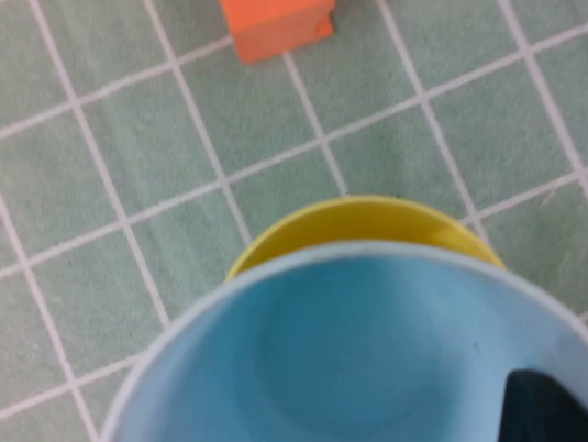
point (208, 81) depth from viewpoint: 25.7 cm
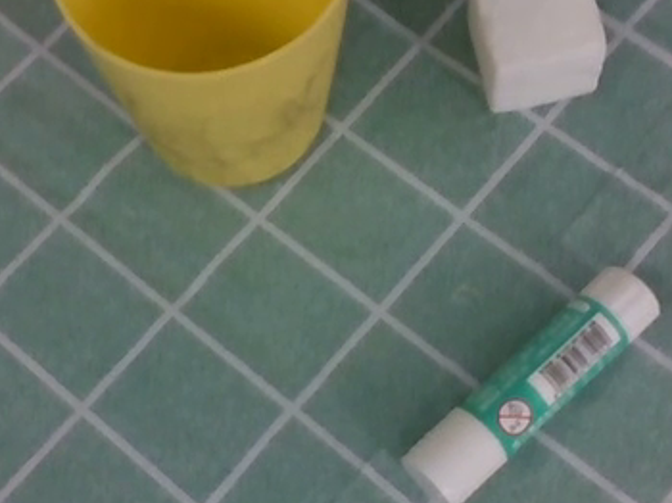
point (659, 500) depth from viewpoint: 32.8 cm
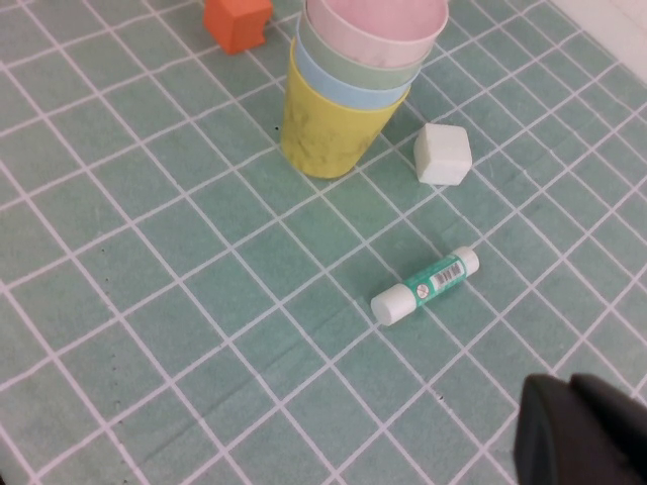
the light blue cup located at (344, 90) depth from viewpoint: 34.3 cm
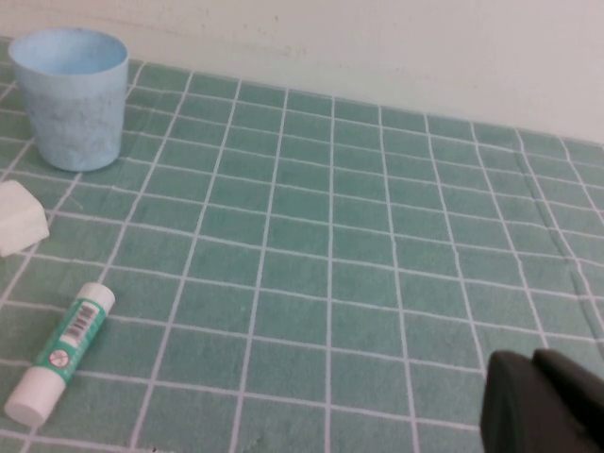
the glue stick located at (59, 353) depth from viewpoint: 29.2 cm
